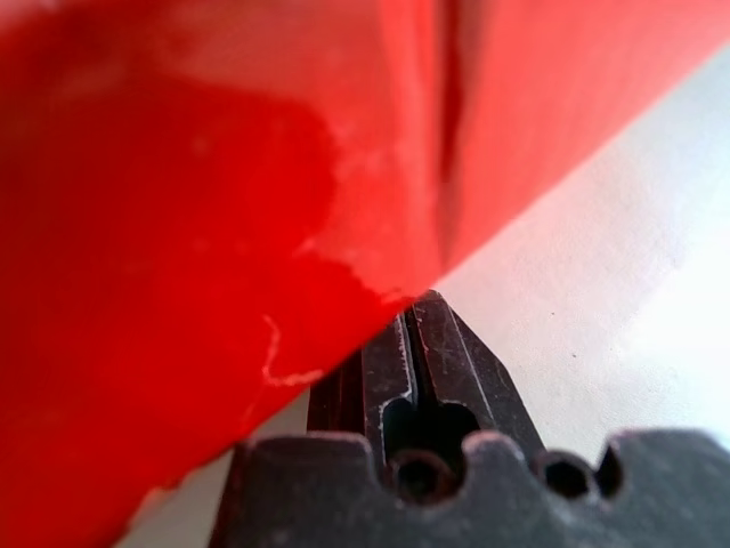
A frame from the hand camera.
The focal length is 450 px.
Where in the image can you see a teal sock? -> No teal sock in view
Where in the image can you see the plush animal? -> No plush animal in this image
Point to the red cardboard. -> 229,171
